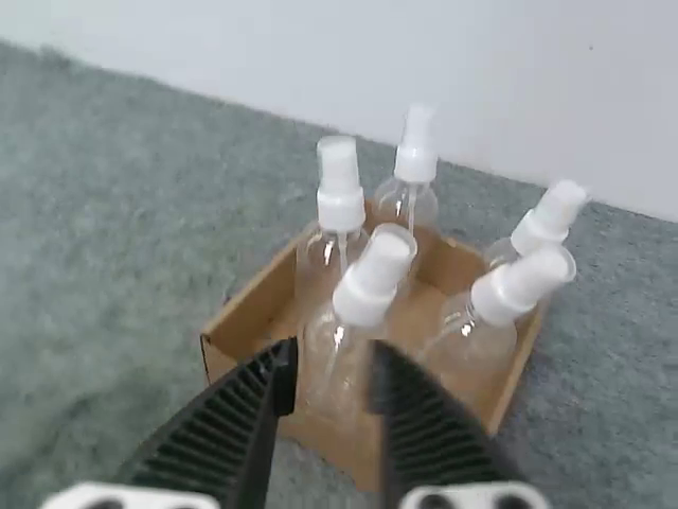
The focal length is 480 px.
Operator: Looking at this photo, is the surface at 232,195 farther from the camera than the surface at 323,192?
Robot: yes
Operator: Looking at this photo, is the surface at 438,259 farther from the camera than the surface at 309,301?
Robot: yes
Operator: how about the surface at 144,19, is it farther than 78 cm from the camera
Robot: no
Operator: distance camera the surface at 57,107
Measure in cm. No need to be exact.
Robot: 46 cm
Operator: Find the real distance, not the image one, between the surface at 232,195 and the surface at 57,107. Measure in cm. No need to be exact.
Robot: 21 cm
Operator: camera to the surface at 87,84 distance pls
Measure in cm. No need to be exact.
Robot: 50 cm
